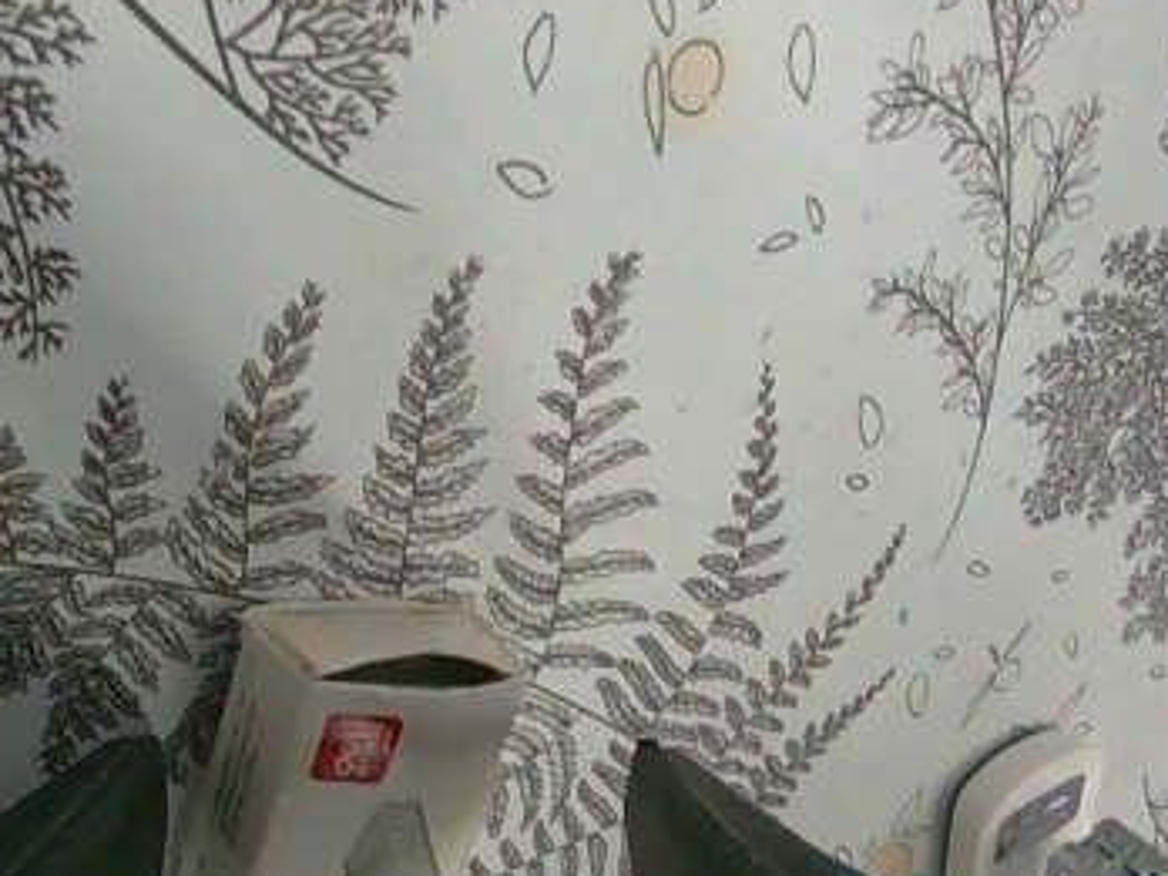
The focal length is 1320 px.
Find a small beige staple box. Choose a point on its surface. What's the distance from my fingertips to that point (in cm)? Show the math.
Where the fingertips would meet: pixel (391, 772), depth ≈ 14.9 cm
Small beige staple box: pixel (337, 803), depth ≈ 14.2 cm
Forward = object depth - fingertip depth = 14.2 - 14.9 = -0.7 cm
Right of the fingertips ≈ -0.6 cm
Down from the fingertips ≈ 0.3 cm
Straight-line distance = sqrt(forward^2 + right^2 + down^2) = sqrt((-0.7)^2 + (-0.6)^2 + 0.3^2) = 1.0 cm
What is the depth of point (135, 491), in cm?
13.2
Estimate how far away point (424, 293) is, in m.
0.14
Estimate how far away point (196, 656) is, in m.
0.15
